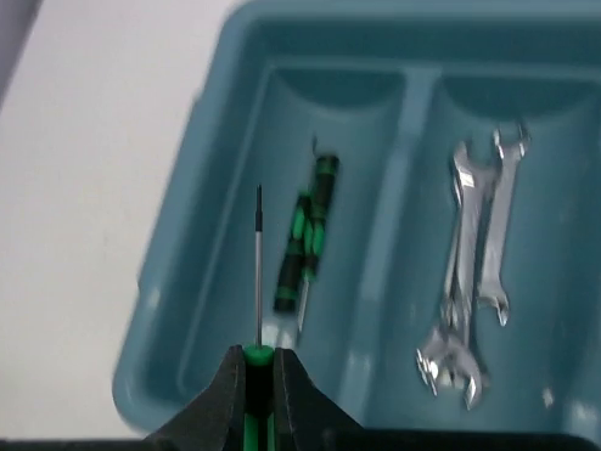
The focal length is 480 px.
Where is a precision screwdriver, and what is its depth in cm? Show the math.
Pixel: (326, 165)
Opposite edges: (300, 333), (328, 154)
Size in pixels = √((328 - 300)² + (333 - 154)²) = 181 px
True size ≈ 13.9 cm
Distance from the camera = focal length · true size / size in pixels = 480 · 13.9 / 181 = 36.9 cm
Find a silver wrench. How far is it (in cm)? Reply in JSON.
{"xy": [492, 293], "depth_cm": 32.0}
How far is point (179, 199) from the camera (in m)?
0.303
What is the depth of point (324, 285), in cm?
35.4
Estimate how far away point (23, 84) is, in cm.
49.9
